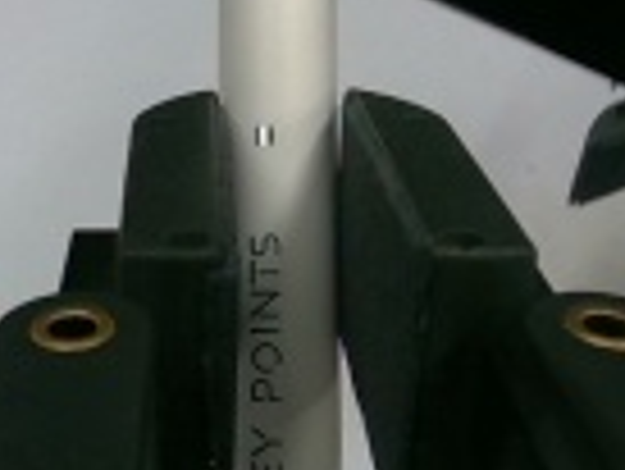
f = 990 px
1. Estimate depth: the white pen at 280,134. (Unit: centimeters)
10 cm
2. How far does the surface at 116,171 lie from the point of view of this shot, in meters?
0.31 m
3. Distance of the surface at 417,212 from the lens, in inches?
3 in
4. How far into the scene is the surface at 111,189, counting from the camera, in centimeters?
31 cm
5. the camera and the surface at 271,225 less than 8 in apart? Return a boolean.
true
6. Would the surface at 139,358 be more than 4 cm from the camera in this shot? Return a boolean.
true
